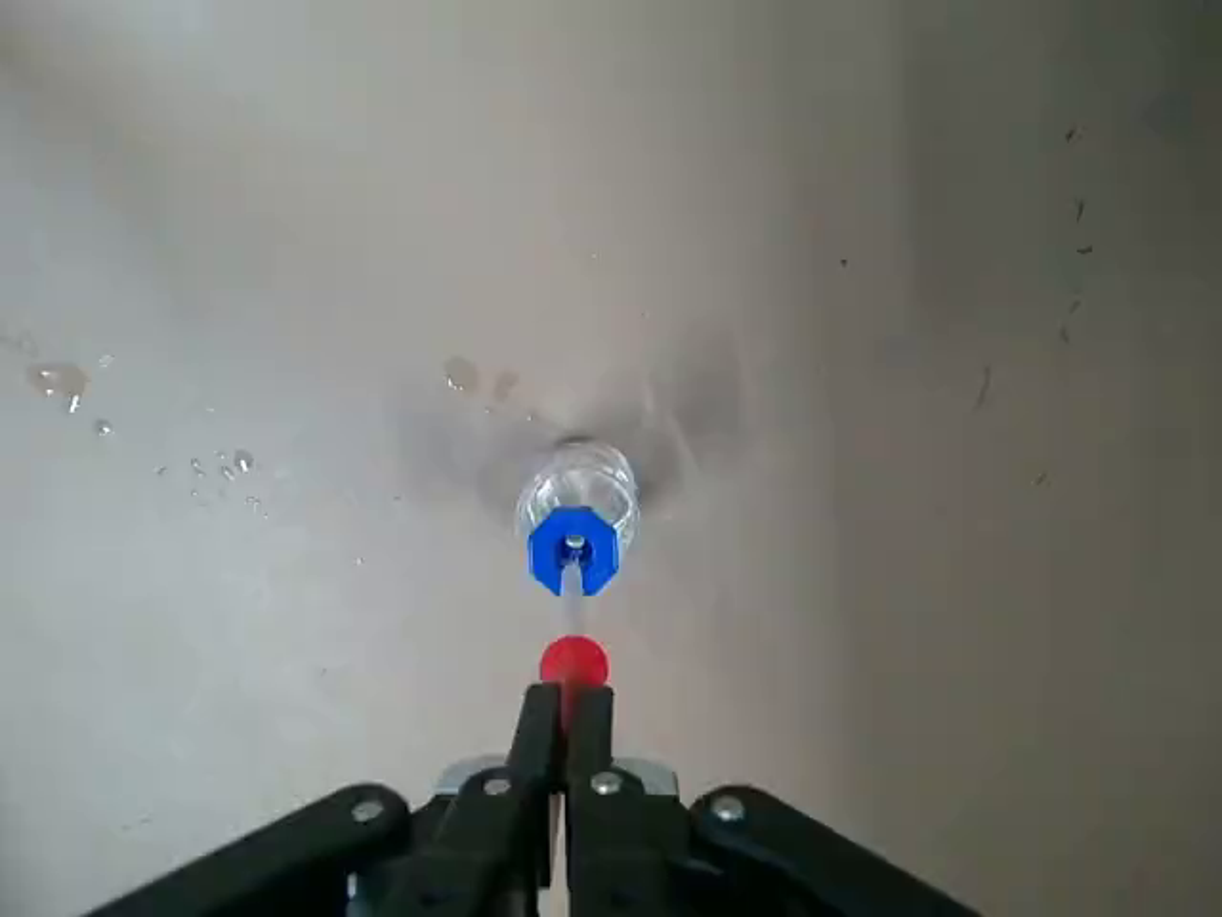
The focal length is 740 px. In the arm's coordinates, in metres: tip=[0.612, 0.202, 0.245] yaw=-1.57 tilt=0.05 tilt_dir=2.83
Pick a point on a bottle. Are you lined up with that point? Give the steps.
Bottle: pixel (575, 516)
Spot straight below the gripper: (597, 546)
Error right in the picture ≈ -0.008 m
Error up in the picture ≈ 0.011 m
Picture right, in the arm's axes = (cos(yaw), sin(yaw)) = (cos(-1.57), sin(-1.57)) = (0.001, -1.000)
Picture up, in the arm's axes = (-sin(yaw), cos(yaw)) = (1.000, 0.001)
Move = error right · picture right + error up · picture up = -0.008 · (0.001, -1.000) + 0.011 · (1.000, 0.001) = (0.011, 0.008) m
New position = tip + move = (0.612, 0.202) + (0.011, 0.008) = (0.623, 0.210) m
Length of the move = √(0.011² + 0.008²) = 0.014 m
Lined up (within 0.02 m)? 0.014 < 0.02, so yes
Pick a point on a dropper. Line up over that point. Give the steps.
Dropper: pixel (573, 663)
Spot straight below the gripper: (597, 546)
Error right in the picture ≈ 0.000 m
Error up in the picture ≈ 0.008 m (as if seen from straight overhead; perspective puts the point's pixel below the landing spot)
Picture right, in the arm's axes = (cos(yaw), sin(yaw)) = (cos(-1.57), sin(-1.57)) = (0.001, -1.000)
Picture up, in the arm's axes = (-sin(yaw), cos(yaw)) = (1.000, 0.001)
Move = error right · picture right + error up · picture up = 0.000 · (0.001, -1.000) + 0.008 · (1.000, 0.001) = (0.008, 0.000) m
New position = tip + move = (0.612, 0.202) + (0.008, 0.000) = (0.620, 0.202) m
Length of the move = √(0.008² + 0.000²) = 0.008 m
Lined up before moving (within 0.02 m)? 0.008 < 0.02, so yes
